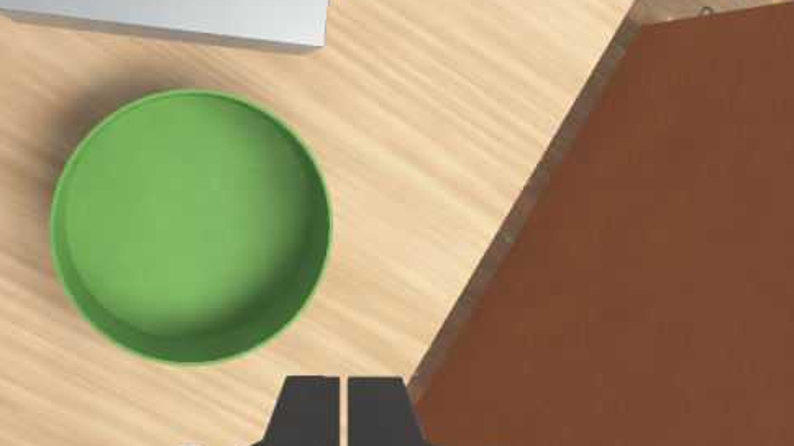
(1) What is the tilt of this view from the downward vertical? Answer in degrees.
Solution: 18 deg.
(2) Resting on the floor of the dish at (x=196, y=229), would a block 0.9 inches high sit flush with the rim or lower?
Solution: Yes.
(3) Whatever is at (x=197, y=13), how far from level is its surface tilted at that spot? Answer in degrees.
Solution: 0 deg.
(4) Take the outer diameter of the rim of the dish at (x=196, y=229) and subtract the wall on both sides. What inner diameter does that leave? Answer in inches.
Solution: 4.7 inches.
